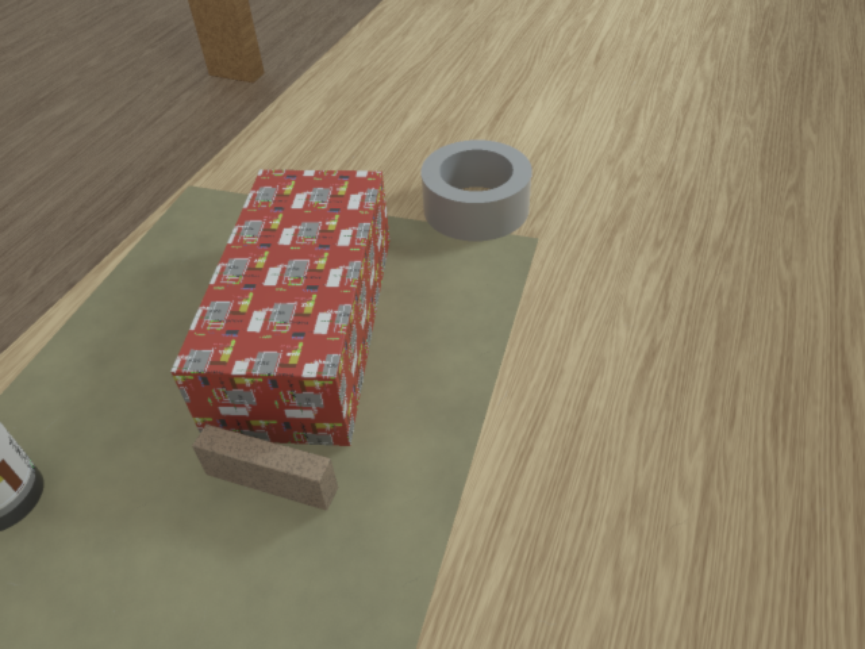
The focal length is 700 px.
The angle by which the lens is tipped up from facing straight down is 44 deg.
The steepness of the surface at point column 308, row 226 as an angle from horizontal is 0 deg.
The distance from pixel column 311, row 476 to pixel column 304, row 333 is 105 mm.
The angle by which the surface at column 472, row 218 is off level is 90 deg.
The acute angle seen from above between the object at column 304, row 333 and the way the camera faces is 7 deg.
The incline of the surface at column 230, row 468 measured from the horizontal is 90 deg.
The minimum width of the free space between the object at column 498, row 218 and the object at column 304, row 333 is 48 mm.
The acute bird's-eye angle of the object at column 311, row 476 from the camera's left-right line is 19 deg.
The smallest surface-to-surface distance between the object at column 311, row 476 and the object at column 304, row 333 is 12 mm.
